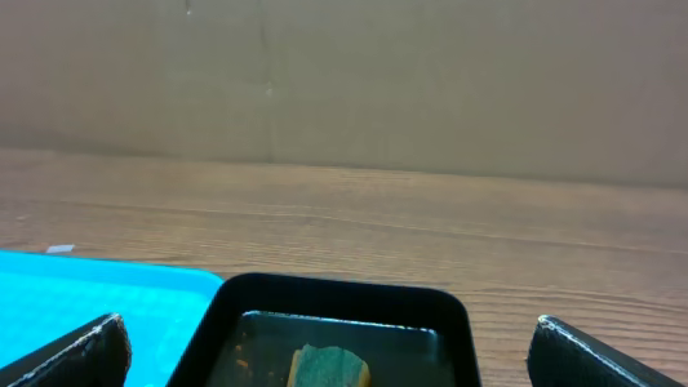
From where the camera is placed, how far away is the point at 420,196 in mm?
563

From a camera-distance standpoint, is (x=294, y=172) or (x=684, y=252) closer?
(x=684, y=252)

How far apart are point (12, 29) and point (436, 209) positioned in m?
0.670

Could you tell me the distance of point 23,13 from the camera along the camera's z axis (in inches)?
22.84

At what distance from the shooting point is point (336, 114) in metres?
0.605

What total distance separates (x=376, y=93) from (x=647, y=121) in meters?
0.361

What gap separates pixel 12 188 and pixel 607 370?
0.697 m

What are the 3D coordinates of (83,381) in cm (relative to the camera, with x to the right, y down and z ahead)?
(-4.9, 3.5, 7.7)

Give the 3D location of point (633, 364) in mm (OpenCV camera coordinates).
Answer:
(48, 28, 72)

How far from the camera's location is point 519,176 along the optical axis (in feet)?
2.040

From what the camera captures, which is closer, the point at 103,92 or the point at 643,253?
the point at 643,253

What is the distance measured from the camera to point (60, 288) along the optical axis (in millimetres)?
376

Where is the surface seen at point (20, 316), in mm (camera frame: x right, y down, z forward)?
(-275, 105, 343)

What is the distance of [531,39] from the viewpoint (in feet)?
1.742

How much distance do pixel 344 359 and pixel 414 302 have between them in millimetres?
79

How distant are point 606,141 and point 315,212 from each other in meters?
0.411

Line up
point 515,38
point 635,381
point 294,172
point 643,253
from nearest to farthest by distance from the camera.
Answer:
point 635,381
point 643,253
point 515,38
point 294,172

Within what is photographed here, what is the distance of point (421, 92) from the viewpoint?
0.577 m

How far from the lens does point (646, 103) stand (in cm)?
55.5

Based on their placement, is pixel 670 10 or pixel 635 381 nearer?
pixel 635 381

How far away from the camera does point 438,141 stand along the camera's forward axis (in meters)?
0.609

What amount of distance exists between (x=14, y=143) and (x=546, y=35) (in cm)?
84.6

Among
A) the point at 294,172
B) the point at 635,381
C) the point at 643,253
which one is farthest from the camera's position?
the point at 294,172
